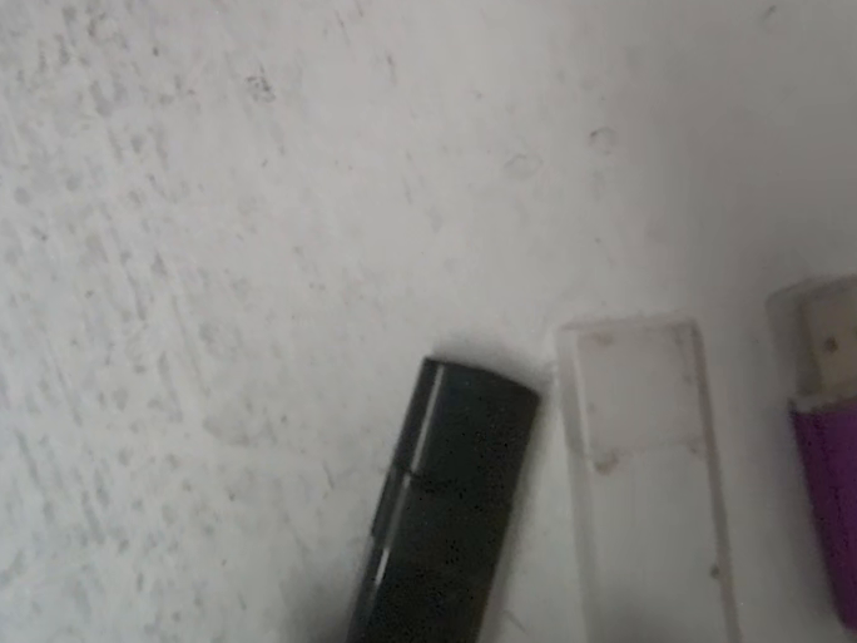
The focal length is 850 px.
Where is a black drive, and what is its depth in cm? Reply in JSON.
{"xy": [429, 580], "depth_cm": 10.8}
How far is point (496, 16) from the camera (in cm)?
12.4
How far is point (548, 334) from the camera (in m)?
0.122
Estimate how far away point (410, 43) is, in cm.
12.1
